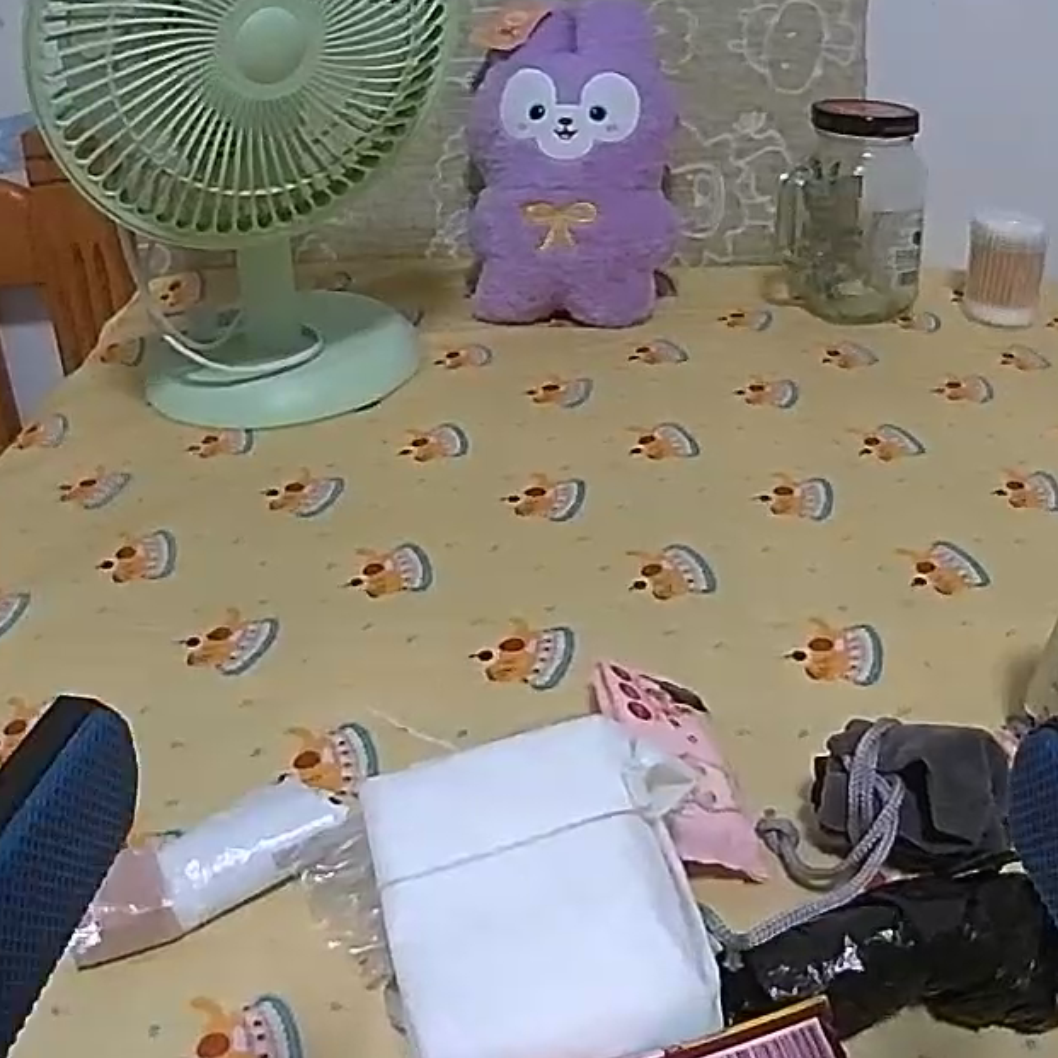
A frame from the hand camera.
Horizontal move in the image needed to bring the black plastic bag @ <912, 970> to the green desk fan: left.
the purple plush is the destination; in depth from the camera, the green desk fan goes farther
Since the cotton swab tub @ <1007, 270> won't move, the green desk fan must go to the right in the image to meet it.
Measured against the black plastic bag @ <912, 970>, the purple plush falls to the left in the image.
Horizontal move in the image needed to bring the white folded pack to the black plastic bag @ <912, 970>: right.
Horizontal move in the image needed to bring the white folded pack to the grey drawstring bag @ <917, 782>: right.
The way the cotton swab tub @ <1007, 270> must go, vertically in the frame, to land at the small white packet is down.
In this photo, the way the black plastic bag @ <912, 970> must go, left or right, to reach the small white packet is left.
